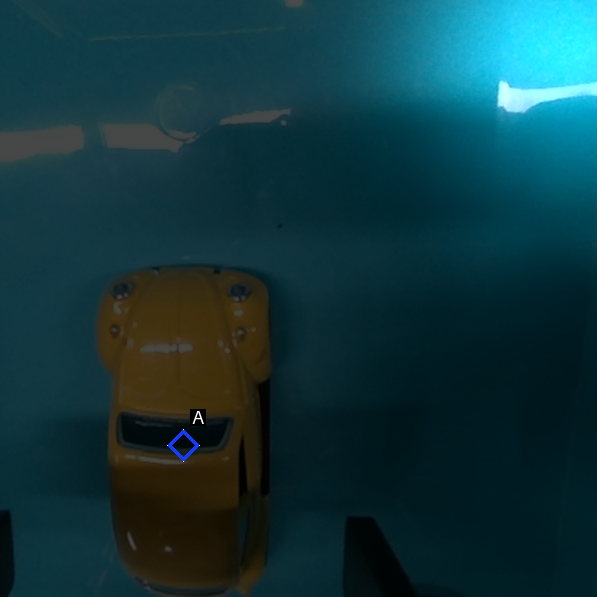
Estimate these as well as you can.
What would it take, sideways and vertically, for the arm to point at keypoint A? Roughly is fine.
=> Right by 2 mm, then up by 35 mm
